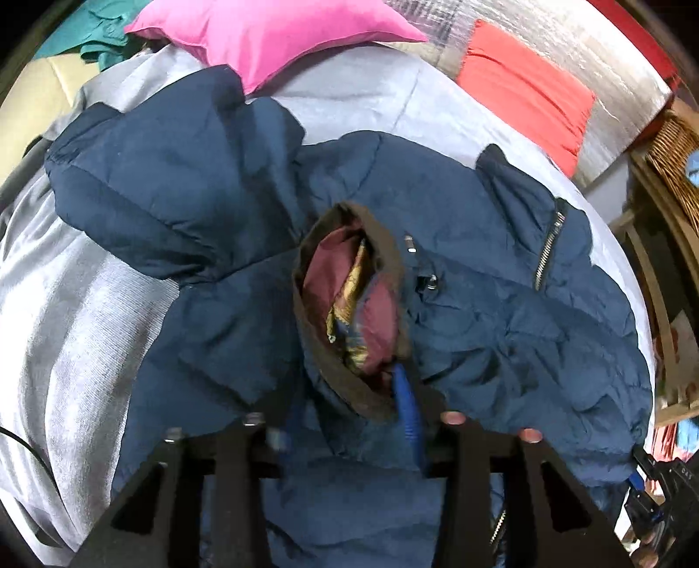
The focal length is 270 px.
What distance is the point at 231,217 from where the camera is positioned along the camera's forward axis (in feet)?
0.416

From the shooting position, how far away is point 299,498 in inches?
3.92

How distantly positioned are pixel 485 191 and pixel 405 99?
8.67 inches

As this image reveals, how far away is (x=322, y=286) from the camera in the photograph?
111mm

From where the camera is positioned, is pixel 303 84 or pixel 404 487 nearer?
pixel 404 487

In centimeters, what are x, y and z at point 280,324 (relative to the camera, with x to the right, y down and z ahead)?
(-3.4, 1.2, 12.8)

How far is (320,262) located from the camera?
0.373 ft

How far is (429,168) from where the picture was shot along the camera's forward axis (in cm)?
20.7

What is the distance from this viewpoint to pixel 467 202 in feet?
0.676

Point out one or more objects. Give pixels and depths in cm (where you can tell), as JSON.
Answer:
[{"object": "brown-trimmed cuff", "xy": [350, 284], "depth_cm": 10.9}, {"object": "red cushion", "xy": [524, 87]}, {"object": "wicker basket", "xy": [673, 148]}, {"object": "navy puffer jacket", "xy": [480, 305], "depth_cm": 16.0}, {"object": "pink pillow", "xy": [270, 30]}, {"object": "grey bed", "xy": [74, 327]}]

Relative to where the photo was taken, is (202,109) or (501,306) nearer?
(202,109)

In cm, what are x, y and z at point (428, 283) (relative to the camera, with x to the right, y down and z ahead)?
(4.7, -0.9, 15.4)

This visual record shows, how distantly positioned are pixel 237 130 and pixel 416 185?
138 mm

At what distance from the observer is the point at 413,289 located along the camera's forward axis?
146 millimetres

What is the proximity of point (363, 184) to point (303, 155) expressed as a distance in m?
0.049

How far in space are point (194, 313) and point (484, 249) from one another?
8.11 inches

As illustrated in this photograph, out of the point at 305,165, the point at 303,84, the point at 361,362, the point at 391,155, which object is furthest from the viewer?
the point at 303,84

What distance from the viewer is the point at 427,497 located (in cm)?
11.1
